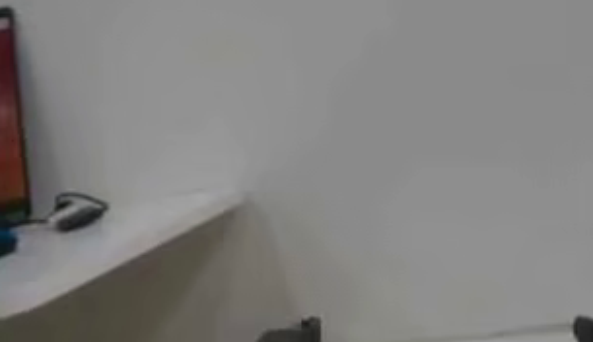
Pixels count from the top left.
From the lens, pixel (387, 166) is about 27.7 in away.
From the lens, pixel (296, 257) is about 30.1 in away.
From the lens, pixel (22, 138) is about 32.8 in away.
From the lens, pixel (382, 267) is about 28.7 in away.
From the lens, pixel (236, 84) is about 29.5 in away.
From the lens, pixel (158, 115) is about 31.3 in away.
